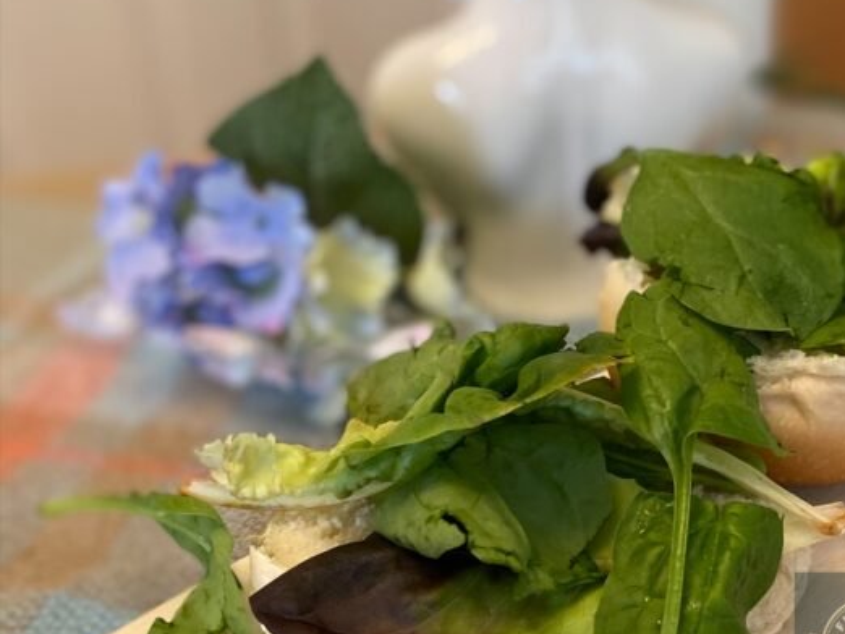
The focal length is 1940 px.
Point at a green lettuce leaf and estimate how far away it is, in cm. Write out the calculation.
Pixel: (381, 442)
Edge pixels: (201, 495), (612, 359)
Span in the image = sqrt((612 - 201)^2 + (495 - 359)^2) = 433 px
Physical span: about 9.0 cm
Depth = focal length * physical span / span in the image = 1940 * 9.0 / 433 = 40.3 cm
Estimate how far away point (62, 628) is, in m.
0.47
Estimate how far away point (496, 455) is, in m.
0.40
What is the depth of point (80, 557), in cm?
49.6
